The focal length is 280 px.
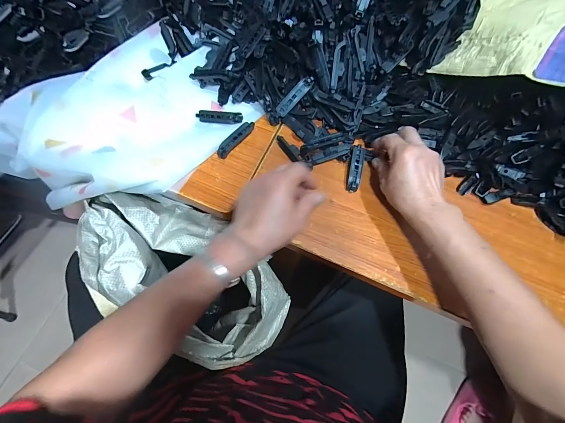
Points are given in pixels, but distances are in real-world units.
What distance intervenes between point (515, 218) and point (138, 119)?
592mm

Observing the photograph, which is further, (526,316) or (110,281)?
(110,281)

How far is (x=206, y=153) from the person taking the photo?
0.449 metres

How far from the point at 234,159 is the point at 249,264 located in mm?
205

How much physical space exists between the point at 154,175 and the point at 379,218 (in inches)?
13.56

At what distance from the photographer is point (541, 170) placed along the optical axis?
1.401 feet

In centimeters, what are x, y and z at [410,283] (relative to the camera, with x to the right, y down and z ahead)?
(17.4, 9.8, 38.0)

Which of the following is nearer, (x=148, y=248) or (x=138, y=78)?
(x=138, y=78)

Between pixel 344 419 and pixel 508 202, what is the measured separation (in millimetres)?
393

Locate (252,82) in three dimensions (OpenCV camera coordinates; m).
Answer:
(-0.049, -0.210, 0.453)

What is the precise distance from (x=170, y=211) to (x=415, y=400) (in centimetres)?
96.6

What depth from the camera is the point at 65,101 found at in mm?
405

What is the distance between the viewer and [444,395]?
0.864 meters

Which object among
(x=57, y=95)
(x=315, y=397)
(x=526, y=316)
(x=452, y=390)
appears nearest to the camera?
(x=526, y=316)

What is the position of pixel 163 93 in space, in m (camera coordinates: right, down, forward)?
(-0.192, -0.190, 0.449)

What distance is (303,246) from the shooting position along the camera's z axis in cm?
39.2

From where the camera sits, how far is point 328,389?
39.8 centimetres

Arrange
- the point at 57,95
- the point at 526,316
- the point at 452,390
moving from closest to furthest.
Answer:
the point at 526,316, the point at 57,95, the point at 452,390

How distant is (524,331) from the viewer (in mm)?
251

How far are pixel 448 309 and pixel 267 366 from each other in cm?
26.8

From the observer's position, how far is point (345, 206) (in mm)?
418

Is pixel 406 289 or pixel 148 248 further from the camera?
pixel 148 248

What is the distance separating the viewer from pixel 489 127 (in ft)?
1.401
